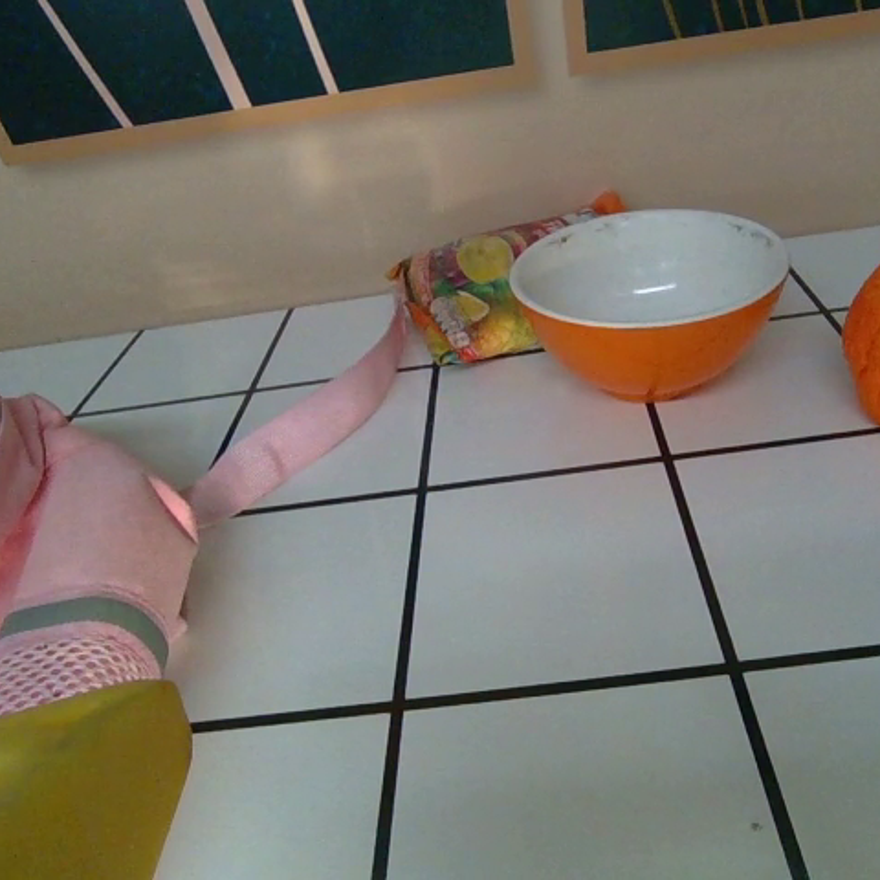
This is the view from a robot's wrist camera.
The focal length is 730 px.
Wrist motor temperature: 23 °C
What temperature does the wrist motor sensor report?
The wrist motor sensor reports 23 °C.

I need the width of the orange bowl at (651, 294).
Something like 10.8 centimeters.

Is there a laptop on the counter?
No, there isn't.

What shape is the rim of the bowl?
The rim of the bowl is round.

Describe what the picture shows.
A white tiled counter holds a pink fabric item with a strap, a colourful packet, an orange bowl and part of another orange object, with framed dark panels on the wall behind.

